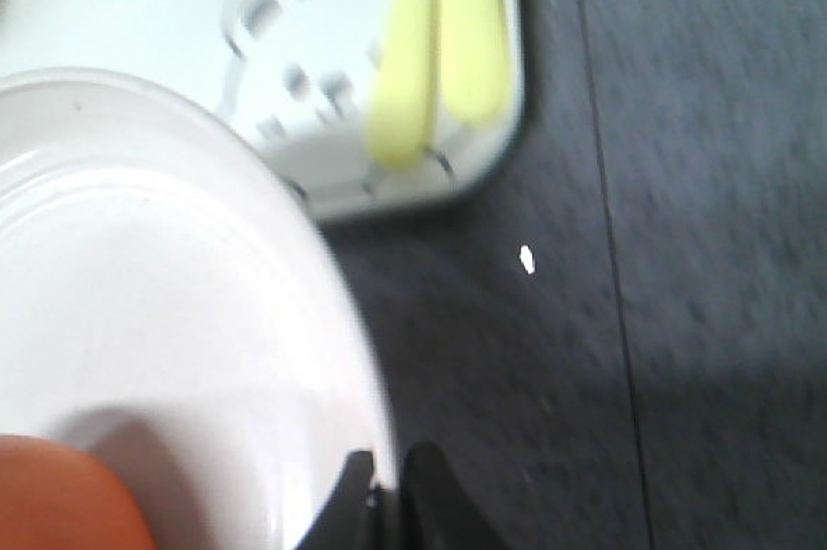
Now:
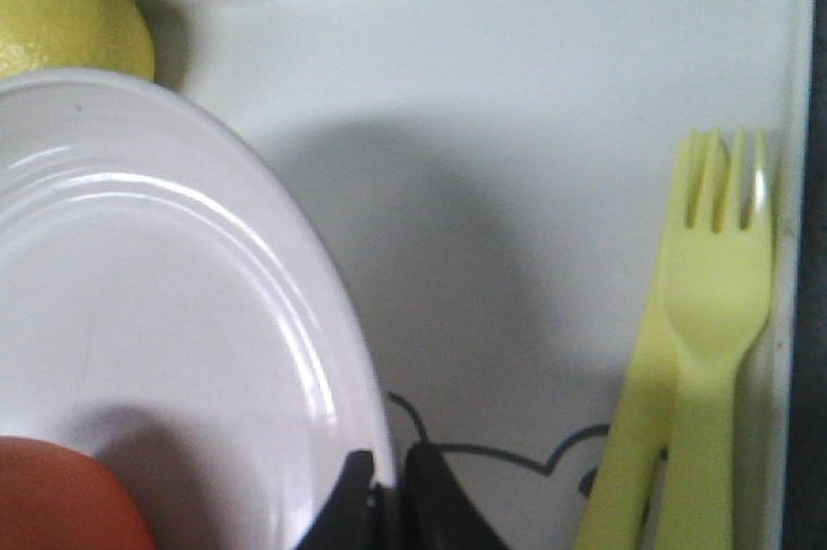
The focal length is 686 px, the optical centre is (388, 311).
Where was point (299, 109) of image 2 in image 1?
out of view
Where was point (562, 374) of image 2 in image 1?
out of view
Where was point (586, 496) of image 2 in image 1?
out of view
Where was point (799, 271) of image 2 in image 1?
out of view
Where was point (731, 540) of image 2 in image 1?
out of view
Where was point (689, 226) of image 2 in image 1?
out of view
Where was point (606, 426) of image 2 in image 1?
out of view
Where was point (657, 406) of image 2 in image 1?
out of view
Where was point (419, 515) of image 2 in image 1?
on the gripper
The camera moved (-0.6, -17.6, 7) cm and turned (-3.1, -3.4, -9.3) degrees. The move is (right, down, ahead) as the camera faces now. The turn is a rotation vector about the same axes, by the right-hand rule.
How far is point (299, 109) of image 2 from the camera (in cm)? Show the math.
Match in image 1: out of view, so can't triangulate
Depth by eye ≈ 24.7 cm
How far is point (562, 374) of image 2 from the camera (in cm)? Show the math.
Match in image 1: out of view, so can't triangulate
Depth by eye ≈ 18.3 cm
